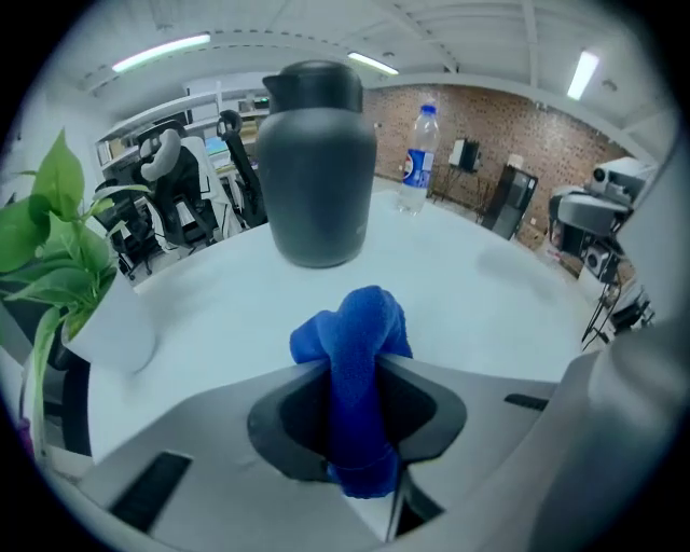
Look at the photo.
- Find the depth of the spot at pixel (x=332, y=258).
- About 0.196 meters from the camera.
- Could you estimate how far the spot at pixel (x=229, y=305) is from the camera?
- 0.159 meters.
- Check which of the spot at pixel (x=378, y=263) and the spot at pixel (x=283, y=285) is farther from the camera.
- Probably the spot at pixel (x=378, y=263).
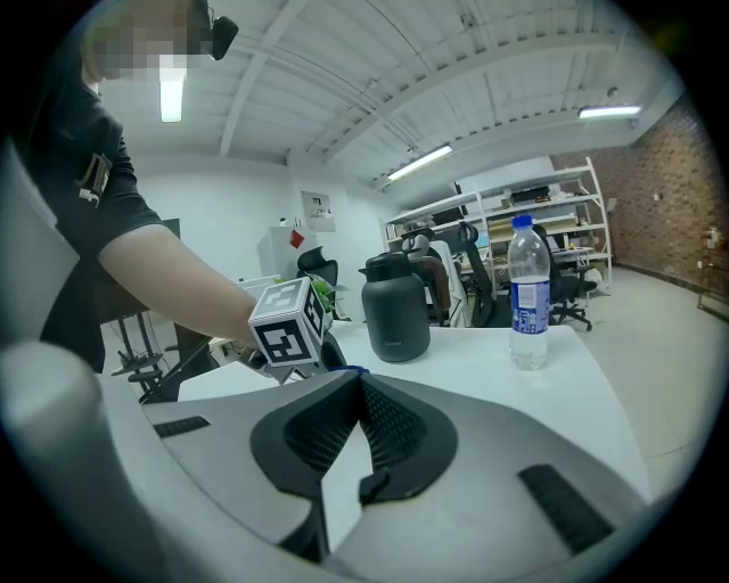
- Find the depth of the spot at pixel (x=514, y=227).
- About 0.201 meters from the camera.
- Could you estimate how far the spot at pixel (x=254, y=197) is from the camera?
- 1.828 meters.
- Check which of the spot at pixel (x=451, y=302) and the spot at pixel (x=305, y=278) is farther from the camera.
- Probably the spot at pixel (x=451, y=302).
